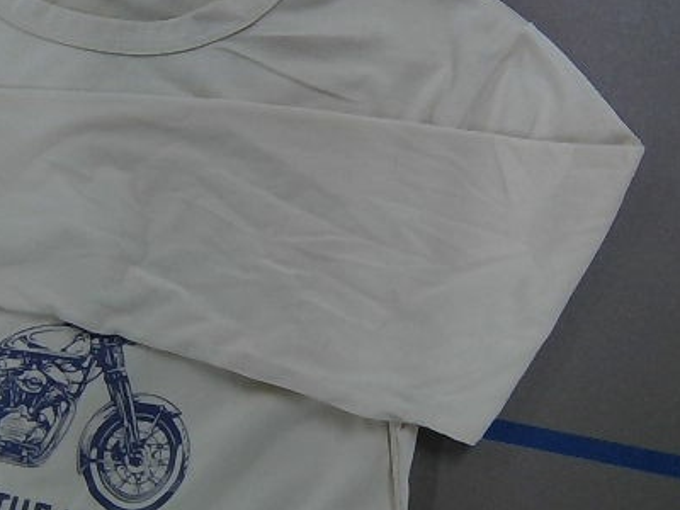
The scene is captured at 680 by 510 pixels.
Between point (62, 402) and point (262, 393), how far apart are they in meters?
0.093

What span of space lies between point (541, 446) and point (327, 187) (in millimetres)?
155

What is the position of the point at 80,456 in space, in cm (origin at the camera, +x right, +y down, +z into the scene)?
(-11.9, 9.2, 36.0)

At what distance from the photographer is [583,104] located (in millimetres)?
376

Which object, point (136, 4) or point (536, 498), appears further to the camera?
point (136, 4)

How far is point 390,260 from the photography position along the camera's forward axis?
0.365 metres

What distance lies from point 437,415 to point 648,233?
13.1 cm

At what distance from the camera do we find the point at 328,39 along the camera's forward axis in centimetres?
38.7

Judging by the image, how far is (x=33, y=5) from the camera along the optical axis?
0.397 m

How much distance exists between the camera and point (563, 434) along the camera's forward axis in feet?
1.166

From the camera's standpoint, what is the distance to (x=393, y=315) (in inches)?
14.15

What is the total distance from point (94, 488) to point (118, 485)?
0.011 metres

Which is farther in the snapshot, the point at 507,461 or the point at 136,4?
the point at 136,4

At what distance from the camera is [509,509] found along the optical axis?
0.352 metres

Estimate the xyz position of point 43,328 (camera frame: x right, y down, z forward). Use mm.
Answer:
(-139, 35, 370)

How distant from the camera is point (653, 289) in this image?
36.3 centimetres

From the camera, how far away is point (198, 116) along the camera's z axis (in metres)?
0.383

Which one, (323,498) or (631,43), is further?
(631,43)

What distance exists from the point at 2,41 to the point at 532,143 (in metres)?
0.266

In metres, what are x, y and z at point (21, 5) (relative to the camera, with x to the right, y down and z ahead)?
(-0.160, -0.125, 0.397)

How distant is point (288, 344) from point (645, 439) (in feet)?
0.548
